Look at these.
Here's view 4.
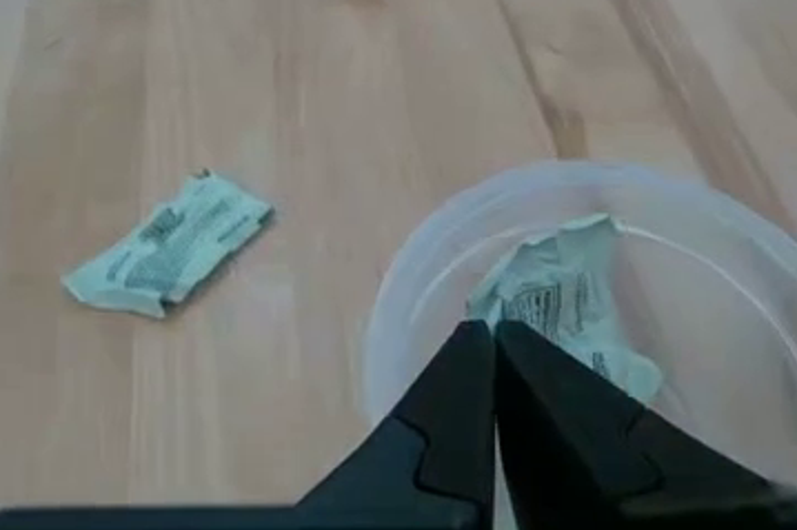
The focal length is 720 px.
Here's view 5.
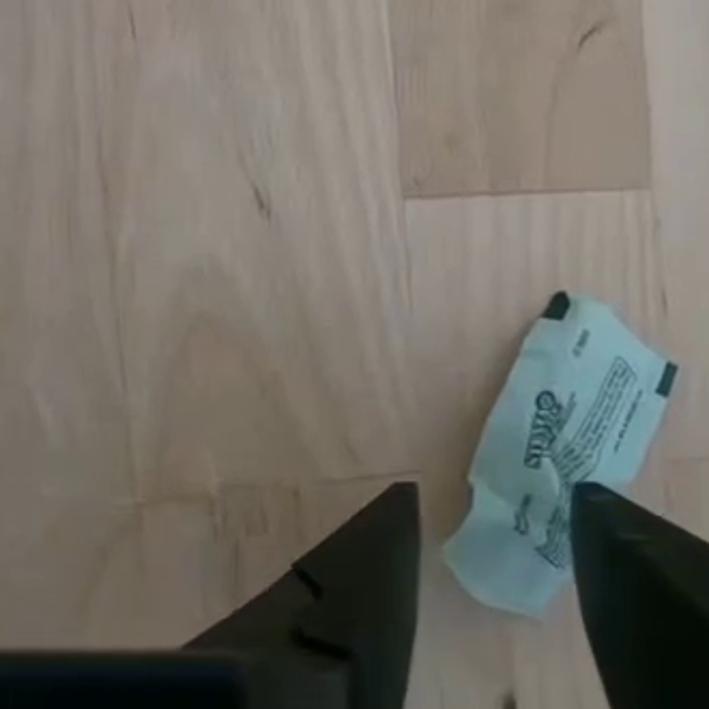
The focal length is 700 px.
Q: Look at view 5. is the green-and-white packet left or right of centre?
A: Right.
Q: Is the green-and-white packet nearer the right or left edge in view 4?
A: Left.
